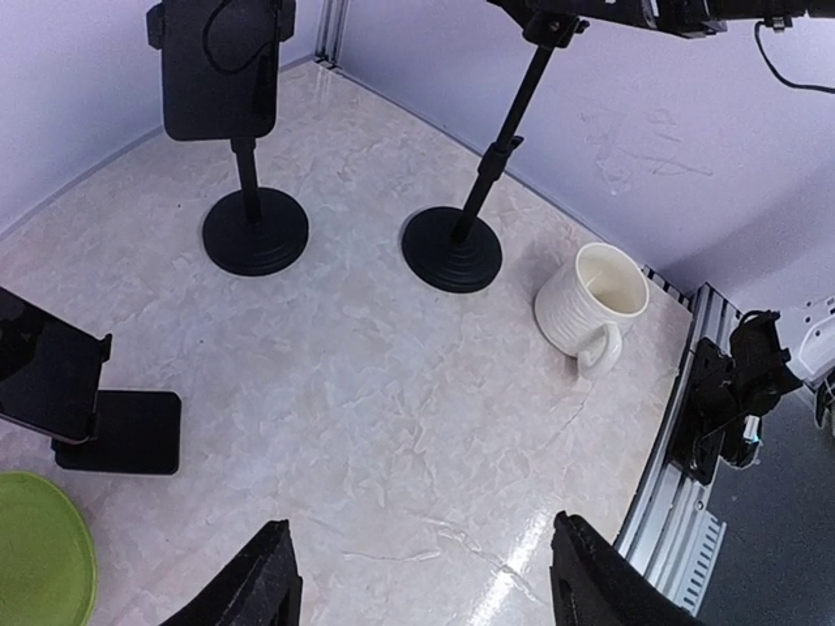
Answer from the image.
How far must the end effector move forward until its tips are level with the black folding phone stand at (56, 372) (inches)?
Roughly 4.1 in.

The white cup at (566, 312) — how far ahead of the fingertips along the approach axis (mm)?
Roughly 334 mm.

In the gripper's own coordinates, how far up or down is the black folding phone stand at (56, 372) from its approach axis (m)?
0.031 m down.

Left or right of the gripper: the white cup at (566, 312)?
Right.

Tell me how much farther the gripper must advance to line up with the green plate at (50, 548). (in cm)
Roughly 8.1 cm.

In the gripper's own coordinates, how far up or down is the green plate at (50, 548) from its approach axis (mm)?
189 mm down.

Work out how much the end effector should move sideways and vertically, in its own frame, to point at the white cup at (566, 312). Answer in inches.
5.8 in to the right / 4.1 in down.

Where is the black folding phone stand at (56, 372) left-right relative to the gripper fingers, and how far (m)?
0.203 m to the left.

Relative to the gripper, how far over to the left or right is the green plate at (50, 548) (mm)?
293 mm to the left.

